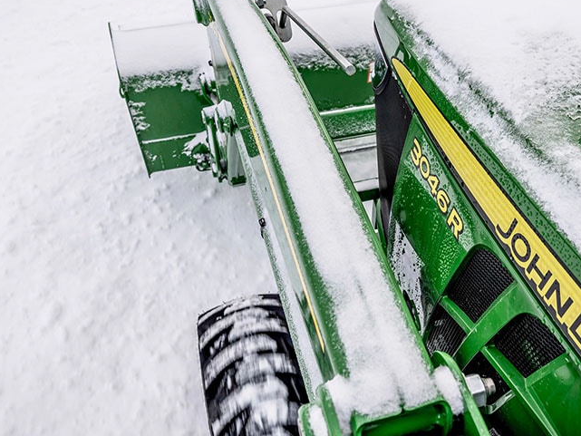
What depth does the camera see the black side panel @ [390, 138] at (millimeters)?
I'd say 2156 millimeters.

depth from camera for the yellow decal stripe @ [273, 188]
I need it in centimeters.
About 161.1 centimeters from the camera.

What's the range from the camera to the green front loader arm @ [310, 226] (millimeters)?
1483 millimeters or so.

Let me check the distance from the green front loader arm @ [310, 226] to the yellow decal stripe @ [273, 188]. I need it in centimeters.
~16.4 centimeters

